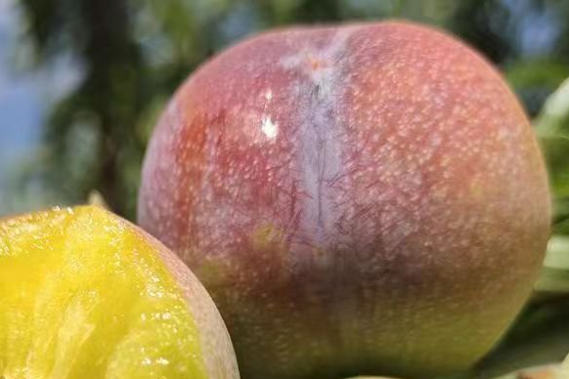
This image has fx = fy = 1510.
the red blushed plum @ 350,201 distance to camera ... 193 millimetres
